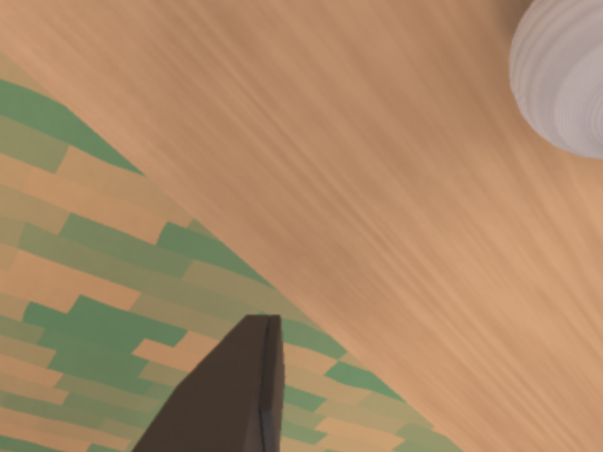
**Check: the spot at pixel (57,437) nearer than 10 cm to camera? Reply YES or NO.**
NO

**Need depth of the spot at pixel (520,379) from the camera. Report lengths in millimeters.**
253 mm

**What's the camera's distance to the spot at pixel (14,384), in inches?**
10.0 in

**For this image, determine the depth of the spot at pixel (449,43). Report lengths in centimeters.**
15.5 cm

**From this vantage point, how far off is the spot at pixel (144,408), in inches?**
10.5 in

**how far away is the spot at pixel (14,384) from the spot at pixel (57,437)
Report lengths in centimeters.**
4.0 cm

